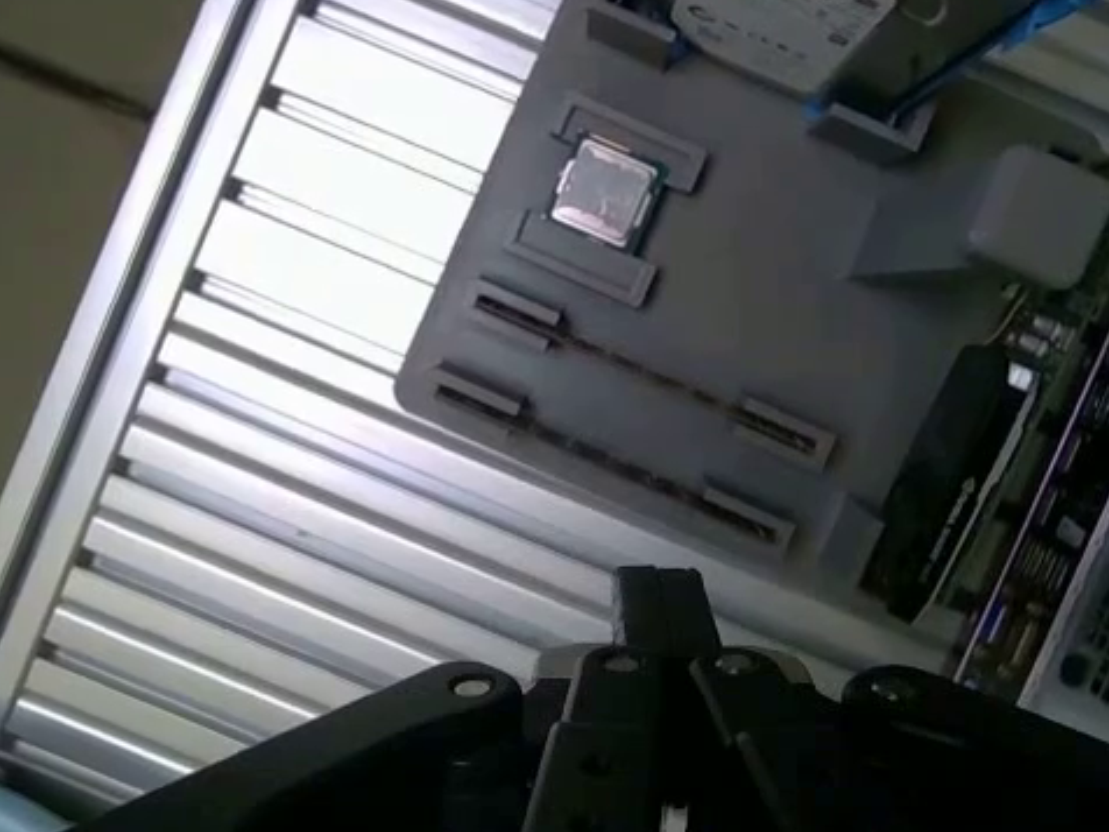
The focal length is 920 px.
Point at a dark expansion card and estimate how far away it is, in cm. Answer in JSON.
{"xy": [944, 478], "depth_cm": 29.2}
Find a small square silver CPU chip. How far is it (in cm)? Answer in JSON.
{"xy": [602, 194], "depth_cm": 34.2}
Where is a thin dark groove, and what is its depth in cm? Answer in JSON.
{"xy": [639, 371], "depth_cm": 35.2}
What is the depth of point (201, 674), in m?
0.365
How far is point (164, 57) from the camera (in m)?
0.965
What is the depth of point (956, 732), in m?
0.101
